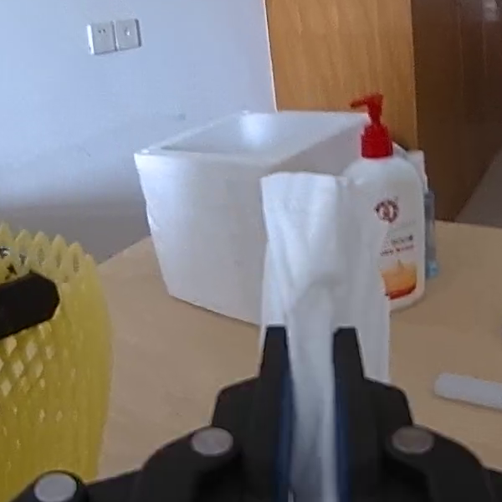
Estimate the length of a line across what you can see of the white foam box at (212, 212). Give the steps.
True size ≈ 22.7 cm
Opposite edges: (167, 289), (272, 113)
Apparent size = √((272 - 167)² + (289 - 113)²) = 205 px
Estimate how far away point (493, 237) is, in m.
0.589
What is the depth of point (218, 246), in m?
0.452
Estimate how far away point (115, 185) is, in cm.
139.9
